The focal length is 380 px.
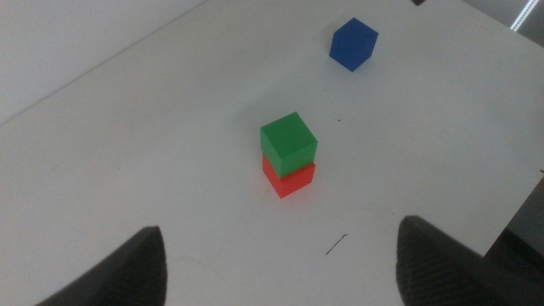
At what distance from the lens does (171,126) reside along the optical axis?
597 millimetres

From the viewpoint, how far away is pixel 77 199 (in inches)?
20.80

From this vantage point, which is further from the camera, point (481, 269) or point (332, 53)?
point (332, 53)

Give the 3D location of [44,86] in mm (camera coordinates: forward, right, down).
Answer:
(568, -333, -98)

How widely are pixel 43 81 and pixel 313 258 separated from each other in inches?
18.01

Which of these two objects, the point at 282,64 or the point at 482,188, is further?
the point at 282,64

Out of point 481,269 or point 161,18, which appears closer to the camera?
point 481,269

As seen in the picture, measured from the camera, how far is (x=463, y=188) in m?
0.521

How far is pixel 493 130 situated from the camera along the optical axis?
1.864ft

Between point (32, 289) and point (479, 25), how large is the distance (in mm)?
799

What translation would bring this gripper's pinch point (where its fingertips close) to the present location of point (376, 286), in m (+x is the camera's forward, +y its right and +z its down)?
(0.336, 0.119, 0.127)

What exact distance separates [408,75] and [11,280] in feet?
2.076

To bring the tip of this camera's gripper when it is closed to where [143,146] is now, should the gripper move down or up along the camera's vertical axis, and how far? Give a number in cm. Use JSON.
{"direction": "up", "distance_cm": 4.1}

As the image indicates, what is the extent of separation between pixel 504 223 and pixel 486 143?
0.398ft

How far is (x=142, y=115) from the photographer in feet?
2.003

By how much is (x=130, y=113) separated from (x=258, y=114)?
0.203 meters

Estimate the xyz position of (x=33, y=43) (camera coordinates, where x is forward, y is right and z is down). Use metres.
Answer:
(0.524, -0.323, -0.148)

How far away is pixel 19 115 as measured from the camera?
602mm

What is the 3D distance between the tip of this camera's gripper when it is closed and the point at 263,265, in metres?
0.370

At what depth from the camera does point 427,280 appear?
0.326 ft

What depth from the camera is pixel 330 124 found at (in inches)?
23.06

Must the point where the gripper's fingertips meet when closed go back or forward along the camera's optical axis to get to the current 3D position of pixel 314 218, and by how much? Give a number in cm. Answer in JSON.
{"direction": "forward", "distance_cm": 38.3}

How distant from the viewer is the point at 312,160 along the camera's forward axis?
467 mm

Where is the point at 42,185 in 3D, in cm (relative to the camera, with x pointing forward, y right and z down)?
(54.0, -32.0, 4.5)

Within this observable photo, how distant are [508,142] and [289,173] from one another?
33.4 centimetres

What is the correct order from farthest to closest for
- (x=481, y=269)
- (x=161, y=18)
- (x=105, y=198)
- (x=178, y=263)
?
(x=161, y=18)
(x=105, y=198)
(x=178, y=263)
(x=481, y=269)

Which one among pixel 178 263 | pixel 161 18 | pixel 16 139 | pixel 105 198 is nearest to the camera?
pixel 178 263
